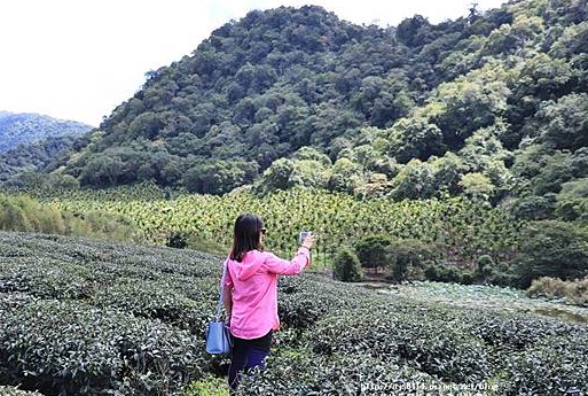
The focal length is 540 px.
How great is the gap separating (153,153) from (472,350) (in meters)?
51.4

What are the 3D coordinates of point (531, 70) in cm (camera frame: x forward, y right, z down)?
(4135, 1767, -948)

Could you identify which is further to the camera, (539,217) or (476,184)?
(476,184)

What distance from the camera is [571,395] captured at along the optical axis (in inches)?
163

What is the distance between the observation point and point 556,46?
42863 mm

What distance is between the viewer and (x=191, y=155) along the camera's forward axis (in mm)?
55470

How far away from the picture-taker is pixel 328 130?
178ft

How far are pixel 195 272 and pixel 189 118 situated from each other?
5645 centimetres

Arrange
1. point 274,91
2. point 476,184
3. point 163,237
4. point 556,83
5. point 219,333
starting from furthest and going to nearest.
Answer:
point 274,91, point 556,83, point 476,184, point 163,237, point 219,333

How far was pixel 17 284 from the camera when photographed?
6.24 m

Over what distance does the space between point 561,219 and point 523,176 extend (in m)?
8.69

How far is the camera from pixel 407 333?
483cm

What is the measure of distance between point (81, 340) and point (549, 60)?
43087 mm

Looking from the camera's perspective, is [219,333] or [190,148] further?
[190,148]

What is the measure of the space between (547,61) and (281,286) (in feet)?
125

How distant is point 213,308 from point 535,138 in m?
35.2

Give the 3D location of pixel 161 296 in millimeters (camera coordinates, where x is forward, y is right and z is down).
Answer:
(5755, -1428, 1058)

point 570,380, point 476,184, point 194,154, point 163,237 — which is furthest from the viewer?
point 194,154

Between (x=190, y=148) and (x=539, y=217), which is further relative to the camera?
(x=190, y=148)

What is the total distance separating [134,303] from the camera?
5604mm

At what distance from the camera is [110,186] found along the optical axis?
162 ft

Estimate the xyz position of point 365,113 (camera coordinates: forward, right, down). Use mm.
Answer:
(56700, 7336, -8778)

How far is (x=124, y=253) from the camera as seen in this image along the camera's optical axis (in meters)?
12.3
